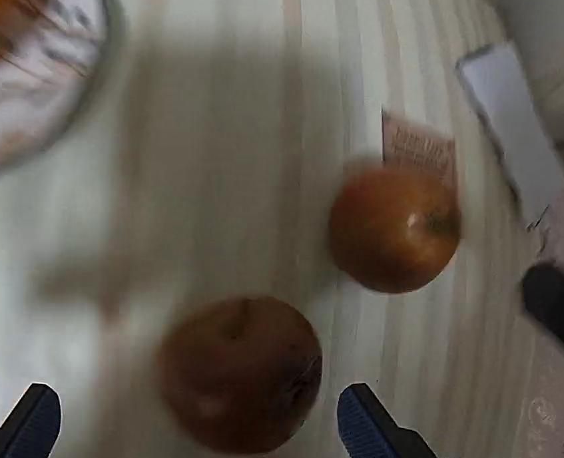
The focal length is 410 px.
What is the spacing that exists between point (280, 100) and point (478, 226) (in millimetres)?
169

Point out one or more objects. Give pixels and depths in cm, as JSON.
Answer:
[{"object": "plate", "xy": [87, 44], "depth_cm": 14.0}, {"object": "dark apple", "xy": [238, 372], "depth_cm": 12.9}]

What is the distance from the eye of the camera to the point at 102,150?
0.16 metres

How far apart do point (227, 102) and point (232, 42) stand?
36 millimetres

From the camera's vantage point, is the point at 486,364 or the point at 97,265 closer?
the point at 97,265

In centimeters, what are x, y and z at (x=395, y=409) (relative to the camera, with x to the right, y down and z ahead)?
(7.2, 10.5, 22.3)

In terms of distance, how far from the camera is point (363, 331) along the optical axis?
0.21m

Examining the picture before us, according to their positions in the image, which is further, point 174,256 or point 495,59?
point 495,59

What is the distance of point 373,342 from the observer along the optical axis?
217 mm

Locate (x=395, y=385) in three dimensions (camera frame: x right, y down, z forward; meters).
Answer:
(0.070, 0.089, 0.223)

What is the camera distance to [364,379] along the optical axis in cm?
21.3

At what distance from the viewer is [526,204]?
0.30 meters

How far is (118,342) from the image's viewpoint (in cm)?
15.6

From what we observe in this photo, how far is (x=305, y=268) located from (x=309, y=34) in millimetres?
134

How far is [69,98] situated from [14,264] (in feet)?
0.23

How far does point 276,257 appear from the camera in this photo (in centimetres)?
19.4

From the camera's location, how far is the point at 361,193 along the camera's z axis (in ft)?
0.63

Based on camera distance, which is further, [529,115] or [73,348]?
[529,115]
